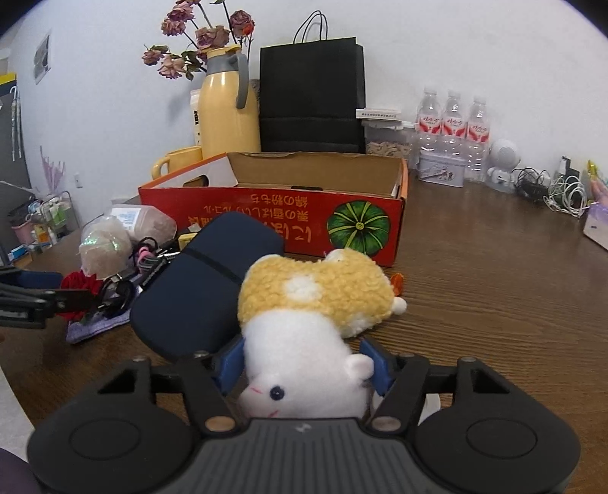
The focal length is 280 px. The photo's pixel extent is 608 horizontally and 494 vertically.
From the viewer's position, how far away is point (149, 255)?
0.818 feet

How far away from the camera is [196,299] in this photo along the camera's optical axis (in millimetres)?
180

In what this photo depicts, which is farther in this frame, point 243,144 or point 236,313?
point 243,144

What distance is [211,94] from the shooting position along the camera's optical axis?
49.1 cm

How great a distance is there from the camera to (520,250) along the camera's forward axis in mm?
298

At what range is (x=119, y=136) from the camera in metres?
0.949

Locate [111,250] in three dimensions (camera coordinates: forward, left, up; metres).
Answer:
(0.228, 0.188, 0.023)

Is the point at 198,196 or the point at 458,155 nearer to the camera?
the point at 198,196

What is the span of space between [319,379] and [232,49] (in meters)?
0.640

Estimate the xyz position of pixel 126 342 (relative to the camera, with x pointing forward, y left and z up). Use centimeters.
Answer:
(19.1, 14.4, -5.5)

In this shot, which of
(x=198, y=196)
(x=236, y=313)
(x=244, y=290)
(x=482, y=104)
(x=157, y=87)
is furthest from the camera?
(x=157, y=87)

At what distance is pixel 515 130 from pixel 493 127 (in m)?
0.064

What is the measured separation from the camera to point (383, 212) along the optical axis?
242 millimetres

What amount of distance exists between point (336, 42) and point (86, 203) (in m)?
1.621

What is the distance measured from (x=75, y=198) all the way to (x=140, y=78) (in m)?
1.024

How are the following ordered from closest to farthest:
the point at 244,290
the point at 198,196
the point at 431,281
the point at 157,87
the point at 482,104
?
the point at 244,290 → the point at 431,281 → the point at 198,196 → the point at 482,104 → the point at 157,87

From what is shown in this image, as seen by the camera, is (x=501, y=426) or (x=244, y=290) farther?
(x=244, y=290)

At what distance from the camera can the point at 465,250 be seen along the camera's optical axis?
29.7cm

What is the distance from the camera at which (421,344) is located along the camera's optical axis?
0.609 ft

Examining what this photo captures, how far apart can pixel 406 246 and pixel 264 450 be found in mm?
293

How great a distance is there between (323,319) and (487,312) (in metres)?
0.163

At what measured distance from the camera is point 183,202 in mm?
301

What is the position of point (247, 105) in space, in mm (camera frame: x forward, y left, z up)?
(520, 123, 363)
